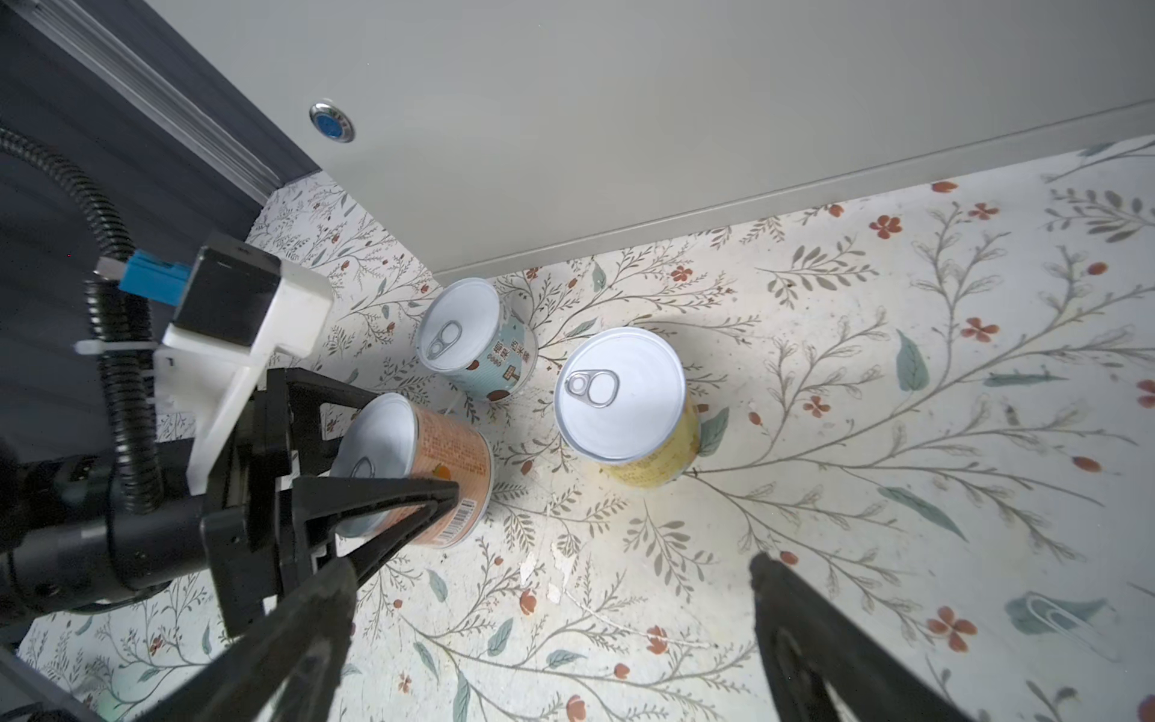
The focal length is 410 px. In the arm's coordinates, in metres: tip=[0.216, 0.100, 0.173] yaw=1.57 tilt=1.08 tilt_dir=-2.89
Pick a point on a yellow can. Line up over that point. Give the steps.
Yellow can: pixel (623, 407)
Spot straight below the gripper: (676, 601)
Gap right in the picture ≈ -0.004 m
Gap up in the picture ≈ 0.084 m
Picture right, in the arm's axes = (cos(yaw), sin(yaw)) = (cos(1.57), sin(1.57)) = (0.001, 1.000)
Picture up, in the arm's axes = (-sin(yaw), cos(yaw)) = (-1.000, 0.001)
Move = gap right * picture right + gap up * picture up = -0.004 * (0.001, 1.000) + 0.084 * (-1.000, 0.001) = (-0.084, -0.004) m
Target = tip + move = (0.216, 0.100) + (-0.084, -0.004) = (0.132, 0.096) m
Distance to move = sqrt((-0.084)^2 + (-0.004)^2) = 0.084 m
Lined up before the move (within 0.02 m)? 0.084 >= 0.02, so no
